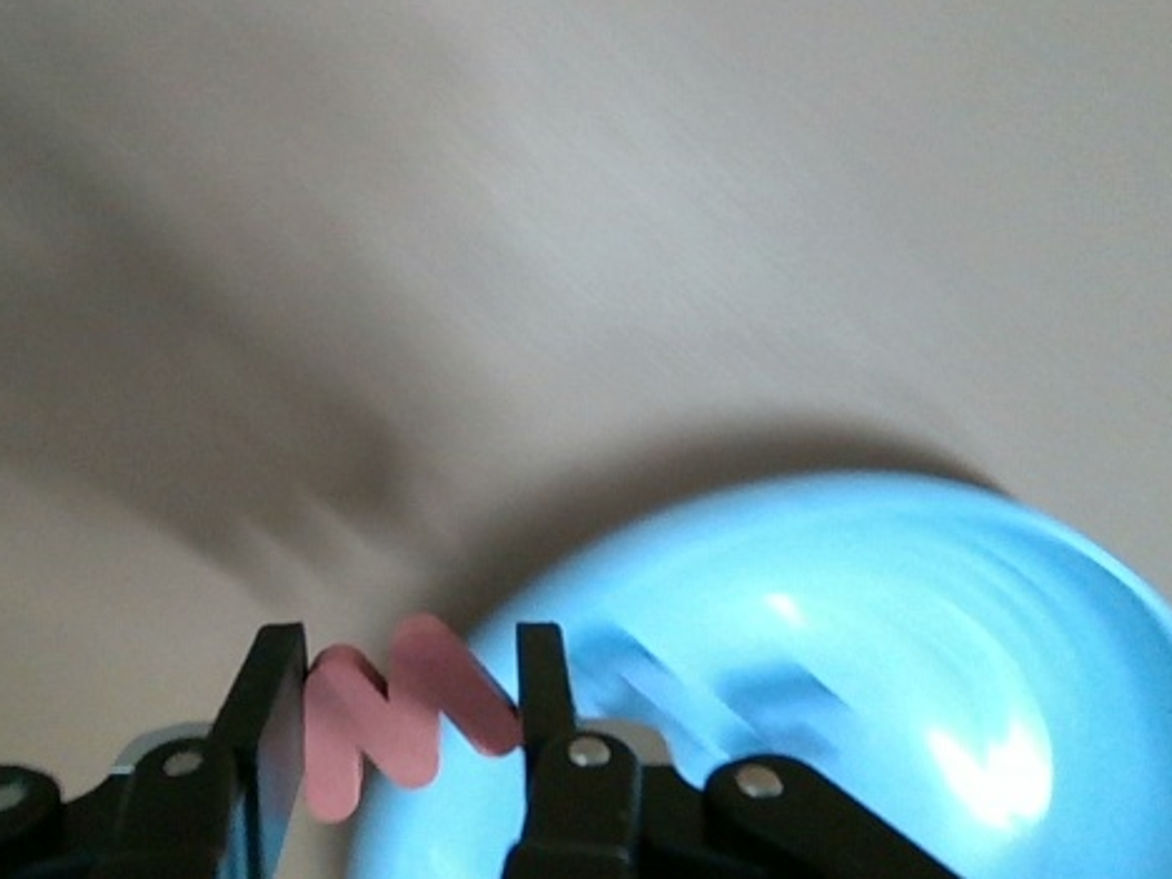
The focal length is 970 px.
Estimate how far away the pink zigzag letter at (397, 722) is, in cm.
15.3
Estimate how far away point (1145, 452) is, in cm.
22.1
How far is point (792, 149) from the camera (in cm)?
19.6
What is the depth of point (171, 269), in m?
0.188
